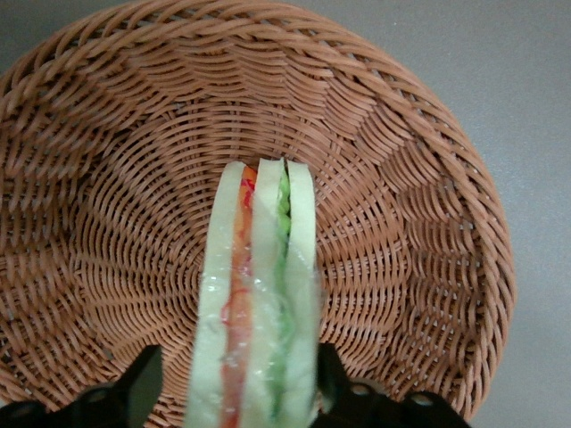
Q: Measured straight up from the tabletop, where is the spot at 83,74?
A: approximately 0.047 m
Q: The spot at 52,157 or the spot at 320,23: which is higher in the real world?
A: the spot at 320,23
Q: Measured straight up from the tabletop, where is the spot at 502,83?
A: approximately 0.000 m
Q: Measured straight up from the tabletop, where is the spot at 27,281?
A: approximately 0.032 m
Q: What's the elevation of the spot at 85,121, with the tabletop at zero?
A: approximately 0.028 m
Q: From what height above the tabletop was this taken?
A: approximately 0.209 m
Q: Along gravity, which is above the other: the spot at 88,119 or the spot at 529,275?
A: the spot at 88,119
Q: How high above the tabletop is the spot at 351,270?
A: approximately 0.016 m
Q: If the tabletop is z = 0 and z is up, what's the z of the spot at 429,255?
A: approximately 0.026 m
